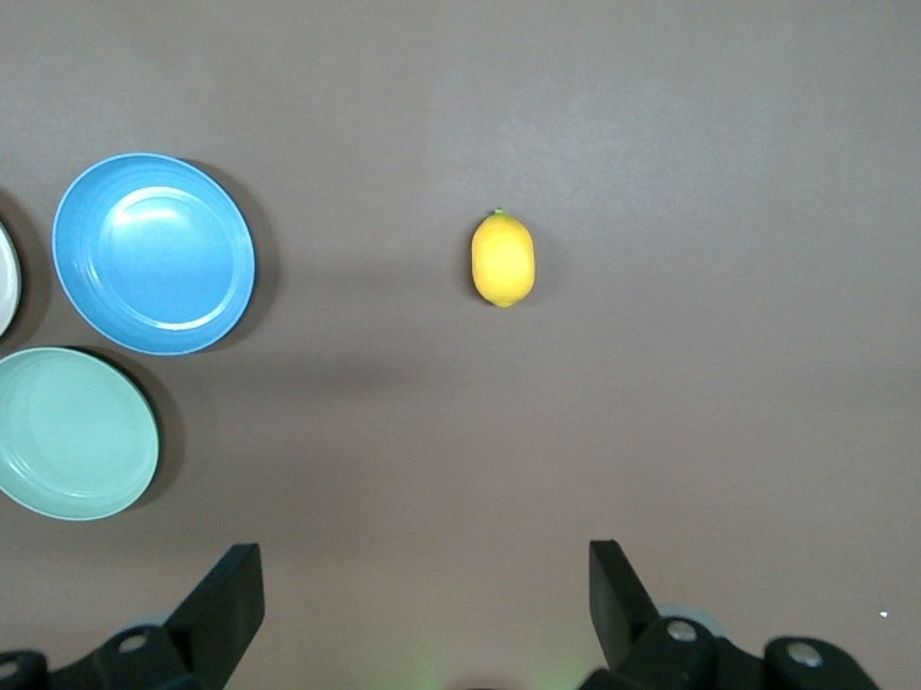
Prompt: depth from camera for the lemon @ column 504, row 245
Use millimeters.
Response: Estimated at 502 millimeters.

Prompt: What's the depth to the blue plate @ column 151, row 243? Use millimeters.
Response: Looks like 556 millimeters.

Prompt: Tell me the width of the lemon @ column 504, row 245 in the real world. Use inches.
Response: roughly 2.2 inches

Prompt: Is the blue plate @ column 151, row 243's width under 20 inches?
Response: yep

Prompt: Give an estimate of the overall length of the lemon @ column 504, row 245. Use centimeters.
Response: It's about 8.9 centimeters long.

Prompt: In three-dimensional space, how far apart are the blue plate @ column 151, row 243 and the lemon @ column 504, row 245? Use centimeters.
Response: Roughly 35.4 centimeters.

